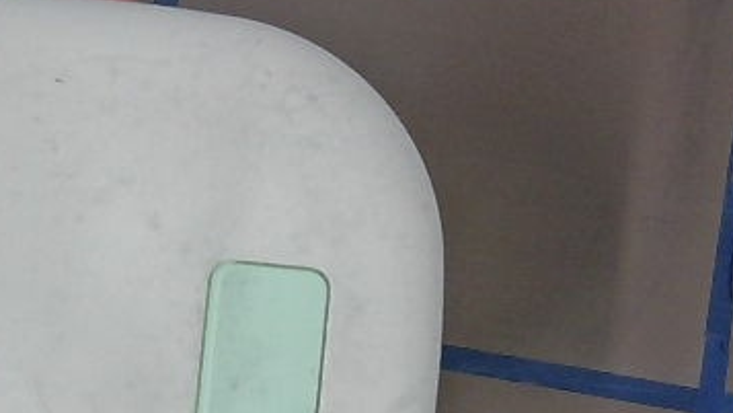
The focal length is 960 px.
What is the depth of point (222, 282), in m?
0.20
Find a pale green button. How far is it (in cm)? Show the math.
Location: (259, 368)
Endpoints: (199, 364), (322, 376)
Size in the image = √((322 - 199)² + (376 - 364)²) = 124 px
True size ≈ 2.6 cm
Depth = focal length × true size / size in the image = 960 × 2.6 / 124 = 20.1 cm
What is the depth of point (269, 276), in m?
0.20
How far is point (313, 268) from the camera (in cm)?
20.5
